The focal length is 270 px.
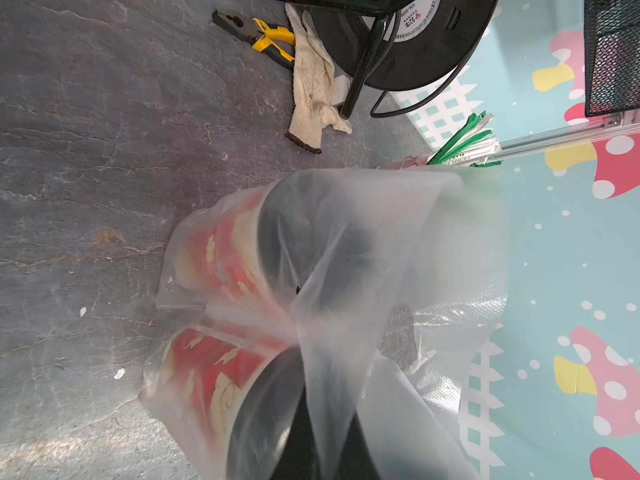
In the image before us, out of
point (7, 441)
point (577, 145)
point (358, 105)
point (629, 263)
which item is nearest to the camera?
point (7, 441)

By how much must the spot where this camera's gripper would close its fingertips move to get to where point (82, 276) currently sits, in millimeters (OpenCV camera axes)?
(-194, -21, 123)

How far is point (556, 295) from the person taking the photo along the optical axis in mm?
653

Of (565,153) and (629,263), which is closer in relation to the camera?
(629,263)

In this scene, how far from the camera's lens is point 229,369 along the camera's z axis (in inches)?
6.72

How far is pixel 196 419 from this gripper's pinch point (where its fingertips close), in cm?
12.4

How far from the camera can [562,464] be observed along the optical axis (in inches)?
23.09

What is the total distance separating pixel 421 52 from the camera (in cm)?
35.9

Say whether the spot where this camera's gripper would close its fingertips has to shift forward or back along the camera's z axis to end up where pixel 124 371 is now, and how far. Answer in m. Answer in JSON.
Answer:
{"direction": "forward", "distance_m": 0.142}

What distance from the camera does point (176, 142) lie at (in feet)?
0.900

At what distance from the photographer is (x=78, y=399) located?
216 mm

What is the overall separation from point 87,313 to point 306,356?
22.8 centimetres

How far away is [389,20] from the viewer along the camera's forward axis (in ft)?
1.062

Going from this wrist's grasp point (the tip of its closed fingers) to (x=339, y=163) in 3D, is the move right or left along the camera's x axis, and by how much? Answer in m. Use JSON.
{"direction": "right", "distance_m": 0.034}

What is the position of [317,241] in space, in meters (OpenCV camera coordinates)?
(-0.001, 0.000, 0.137)

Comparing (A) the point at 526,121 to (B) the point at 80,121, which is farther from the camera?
(A) the point at 526,121

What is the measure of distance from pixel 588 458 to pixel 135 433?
2.751 feet

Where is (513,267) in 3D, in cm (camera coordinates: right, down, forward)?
(53.0, 7.1, 72.6)

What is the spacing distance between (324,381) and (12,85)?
0.291 metres

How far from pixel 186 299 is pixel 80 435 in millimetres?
117

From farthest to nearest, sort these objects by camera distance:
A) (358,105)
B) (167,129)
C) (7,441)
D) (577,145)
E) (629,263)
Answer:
(577,145) > (629,263) > (358,105) > (167,129) > (7,441)

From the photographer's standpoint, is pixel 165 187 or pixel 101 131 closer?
pixel 101 131

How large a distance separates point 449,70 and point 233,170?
0.311 m

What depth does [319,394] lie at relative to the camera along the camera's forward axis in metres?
0.079

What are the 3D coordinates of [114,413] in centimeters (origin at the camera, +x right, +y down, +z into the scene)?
(-17.4, 13.7, 23.2)

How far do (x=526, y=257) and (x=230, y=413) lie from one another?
2.714ft

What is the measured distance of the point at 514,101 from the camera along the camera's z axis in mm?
644
